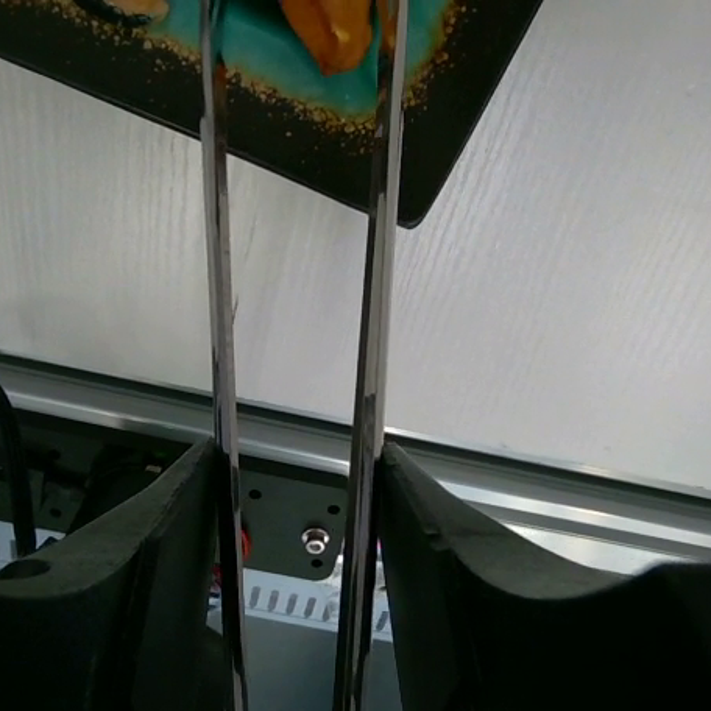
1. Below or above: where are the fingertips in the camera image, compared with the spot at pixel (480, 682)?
above
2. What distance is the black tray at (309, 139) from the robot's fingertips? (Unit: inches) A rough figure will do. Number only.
5
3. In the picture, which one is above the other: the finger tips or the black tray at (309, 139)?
the black tray at (309, 139)
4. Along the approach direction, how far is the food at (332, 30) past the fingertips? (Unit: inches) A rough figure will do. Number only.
5
